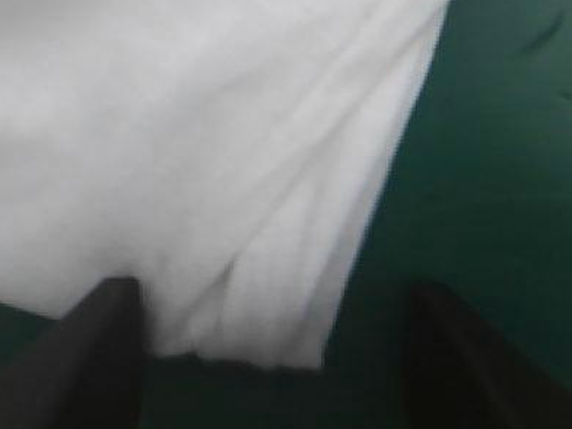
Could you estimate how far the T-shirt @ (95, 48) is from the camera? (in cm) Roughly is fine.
11 cm
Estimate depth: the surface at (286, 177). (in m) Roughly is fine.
0.11 m
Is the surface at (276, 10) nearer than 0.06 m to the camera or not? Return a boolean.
False
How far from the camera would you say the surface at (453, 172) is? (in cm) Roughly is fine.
11 cm
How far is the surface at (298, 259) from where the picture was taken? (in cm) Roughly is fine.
12 cm
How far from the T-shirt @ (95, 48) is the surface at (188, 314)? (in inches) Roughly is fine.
2 in
